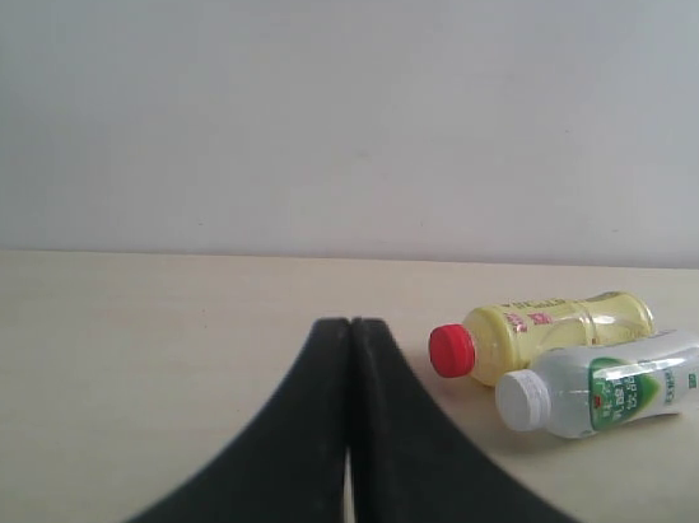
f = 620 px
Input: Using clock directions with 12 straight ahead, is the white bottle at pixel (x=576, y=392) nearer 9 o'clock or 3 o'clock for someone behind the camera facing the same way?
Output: 3 o'clock
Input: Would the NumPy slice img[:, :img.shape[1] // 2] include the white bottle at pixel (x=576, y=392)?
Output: no
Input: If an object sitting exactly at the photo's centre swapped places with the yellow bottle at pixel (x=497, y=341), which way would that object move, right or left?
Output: right
